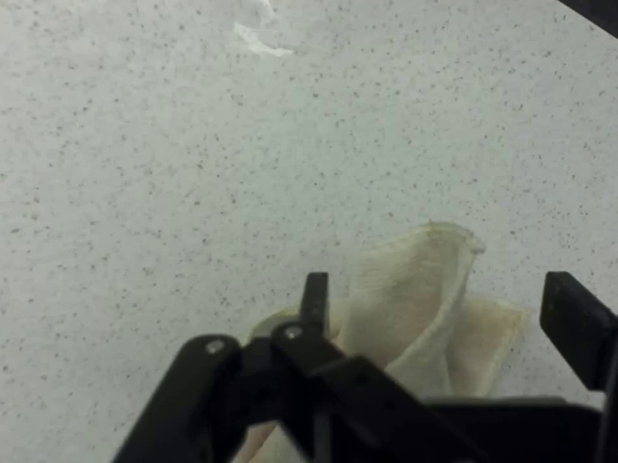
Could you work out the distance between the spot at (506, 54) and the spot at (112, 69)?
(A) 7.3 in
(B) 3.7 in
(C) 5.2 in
(A) 7.3 in

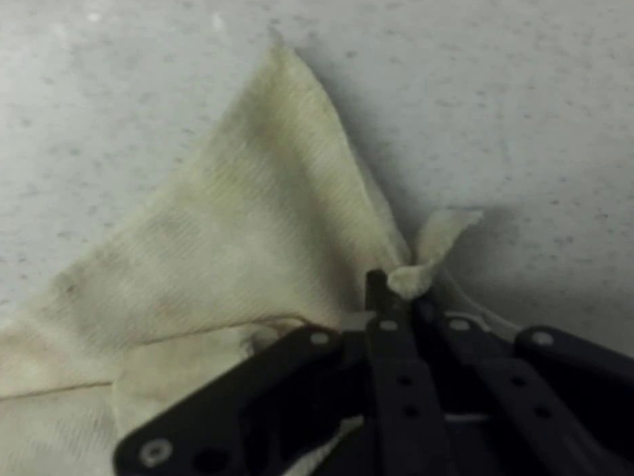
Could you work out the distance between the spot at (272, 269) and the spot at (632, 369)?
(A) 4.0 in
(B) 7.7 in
(A) 4.0 in

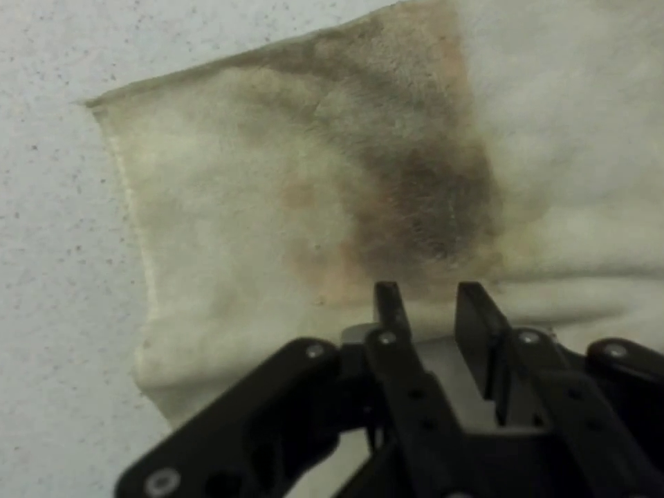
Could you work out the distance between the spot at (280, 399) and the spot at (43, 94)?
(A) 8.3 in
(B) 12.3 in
(A) 8.3 in

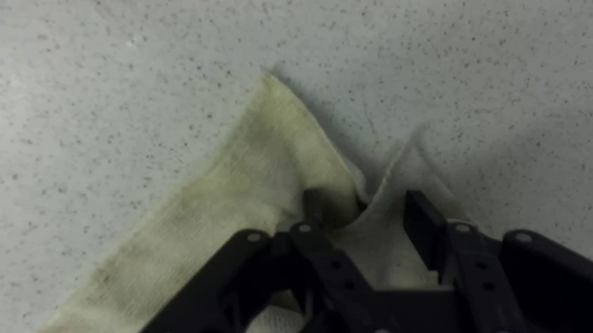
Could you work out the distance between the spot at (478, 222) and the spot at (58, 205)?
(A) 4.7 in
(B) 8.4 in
(B) 8.4 in

